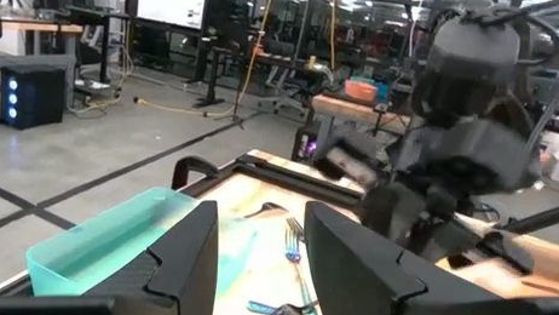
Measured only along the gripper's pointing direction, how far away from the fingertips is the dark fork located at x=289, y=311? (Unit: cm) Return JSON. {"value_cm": 29.5}
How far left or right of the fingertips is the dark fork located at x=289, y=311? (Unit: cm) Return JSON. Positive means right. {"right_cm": 6.9}
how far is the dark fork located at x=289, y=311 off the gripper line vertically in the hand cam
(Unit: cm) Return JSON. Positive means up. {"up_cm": -30.2}
